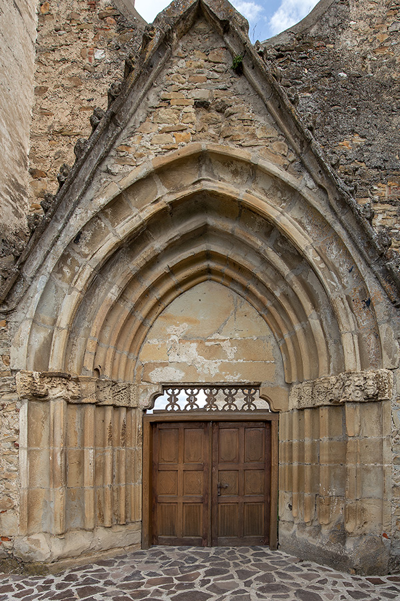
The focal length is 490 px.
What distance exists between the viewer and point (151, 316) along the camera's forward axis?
6117 millimetres

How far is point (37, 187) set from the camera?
653cm

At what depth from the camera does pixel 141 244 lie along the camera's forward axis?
574 centimetres

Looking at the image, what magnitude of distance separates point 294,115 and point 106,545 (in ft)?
16.6

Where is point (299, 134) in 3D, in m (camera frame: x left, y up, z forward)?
(-1.07, 1.78, 5.23)

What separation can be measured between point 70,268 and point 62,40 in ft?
12.6

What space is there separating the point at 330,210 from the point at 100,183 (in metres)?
2.50

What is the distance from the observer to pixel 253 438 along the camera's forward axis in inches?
235

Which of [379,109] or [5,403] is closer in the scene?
[5,403]

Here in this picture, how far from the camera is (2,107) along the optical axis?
19.6 feet

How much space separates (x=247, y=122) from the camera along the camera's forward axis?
5.43 metres

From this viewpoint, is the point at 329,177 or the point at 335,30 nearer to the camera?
the point at 329,177

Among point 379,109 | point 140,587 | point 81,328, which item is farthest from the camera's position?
point 379,109

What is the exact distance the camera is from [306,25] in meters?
6.97

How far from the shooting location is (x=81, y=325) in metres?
5.48

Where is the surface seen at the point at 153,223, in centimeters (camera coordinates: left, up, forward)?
(55, 89, 566)

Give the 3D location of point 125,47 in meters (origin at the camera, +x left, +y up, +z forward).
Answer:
(1.07, 3.61, 6.96)

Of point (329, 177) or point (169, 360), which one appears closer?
point (329, 177)

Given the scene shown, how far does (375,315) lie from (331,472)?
5.57 feet

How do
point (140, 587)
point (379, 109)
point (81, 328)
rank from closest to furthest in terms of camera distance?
point (140, 587), point (81, 328), point (379, 109)

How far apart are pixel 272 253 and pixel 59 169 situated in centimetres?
314

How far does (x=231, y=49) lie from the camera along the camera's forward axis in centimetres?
555

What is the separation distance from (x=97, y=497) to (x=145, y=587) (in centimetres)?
110
